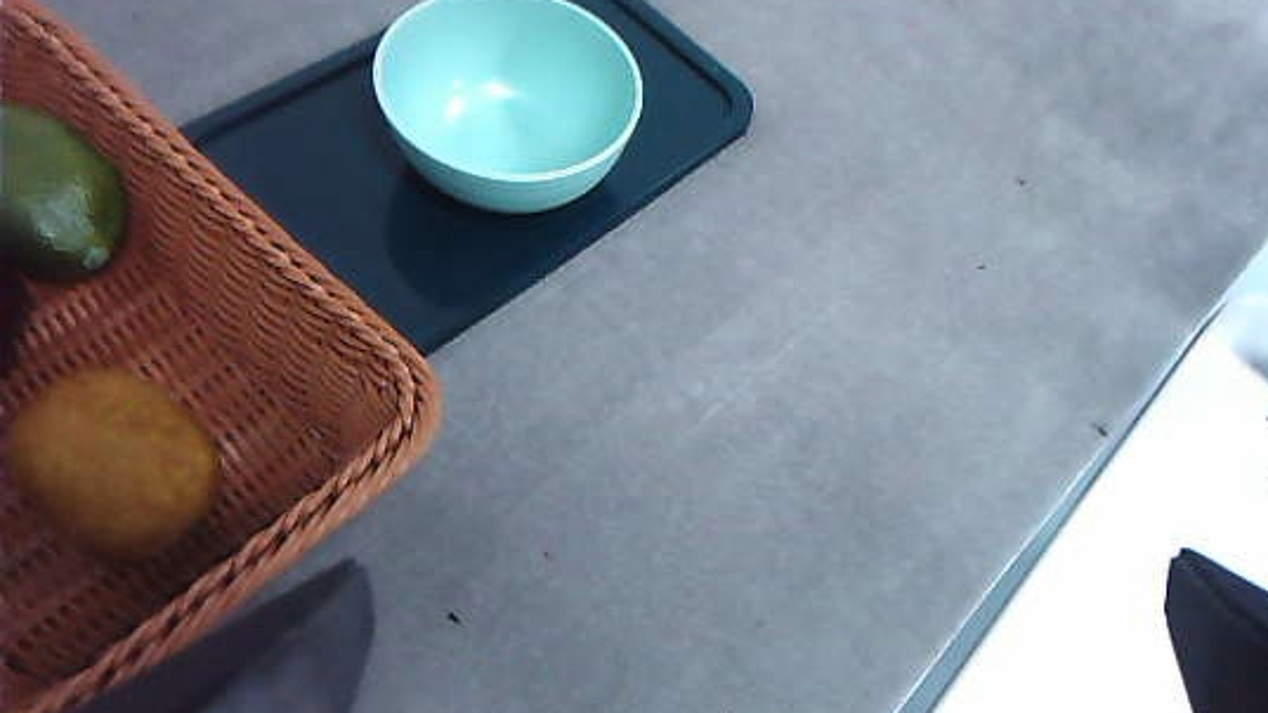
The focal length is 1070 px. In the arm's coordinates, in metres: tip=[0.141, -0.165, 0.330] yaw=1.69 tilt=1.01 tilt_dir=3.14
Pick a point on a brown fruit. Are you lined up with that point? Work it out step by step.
Brown fruit: at (112, 456)
Spot straight below the gripper: below the image
Offset right in the image ≈ -0.185 m
Offset up in the image ≈ 0.134 m
Image right, in the arm's axes = (cos(yaw), sin(yaw)) = (cos(1.69), sin(1.69)) = (-0.119, 0.993)
Image up, in the arm's axes = (-sin(yaw), cos(yaw)) = (-0.993, -0.119)
Move = offset right × image right + offset up × image up = -0.185 × (-0.119, 0.993) + 0.134 × (-0.993, -0.119) = (-0.111, -0.200) m
Goal = tip + move = (0.141, -0.165) + (-0.111, -0.200) = (0.030, -0.365) m
Distance to move = √((-0.111)² + (-0.200)²) = 0.229 m
Lined up (within 0.02 m)? 0.229 ≥ 0.02, so no
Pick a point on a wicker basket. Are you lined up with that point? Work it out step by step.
Wicker basket: at (317, 402)
Spot straight below the gripper: below the image
Offset right in the image ≈ -0.135 m
Offset up in the image ≈ 0.182 m
Image right, in the arm's axes = (cos(yaw), sin(yaw)) = (cos(1.69), sin(1.69)) = (-0.119, 0.993)
Image up, in the arm's axes = (-sin(yaw), cos(yaw)) = (-0.993, -0.119)
Move = offset right × image right + offset up × image up = -0.135 × (-0.119, 0.993) + 0.182 × (-0.993, -0.119) = (-0.165, -0.156) m
Goal = tip + move = (0.141, -0.165) + (-0.165, -0.156) = (-0.024, -0.321) m
Distance to move = √((-0.165)² + (-0.156)²) = 0.227 m
Lined up (within 0.02 m)? 0.227 ≥ 0.02, so no
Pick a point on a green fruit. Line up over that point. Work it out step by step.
Green fruit: at (60, 190)
Spot straight below the gripper: below the image
Offset right in the image ≈ -0.235 m
Offset up in the image ≈ 0.238 m
Image right, in the arm's axes = (cos(yaw), sin(yaw)) = (cos(1.69), sin(1.69)) = (-0.119, 0.993)
Image up, in the arm's axes = (-sin(yaw), cos(yaw)) = (-0.993, -0.119)
Move = offset right × image right + offset up × image up = -0.235 × (-0.119, 0.993) + 0.238 × (-0.993, -0.119) = (-0.208, -0.262) m
Goal = tip + move = (0.141, -0.165) + (-0.208, -0.262) = (-0.067, -0.427) m
Distance to move = √((-0.208)² + (-0.262)²) = 0.335 m
Lined up already (within 0.02 m)? 0.335 ≥ 0.02, so no
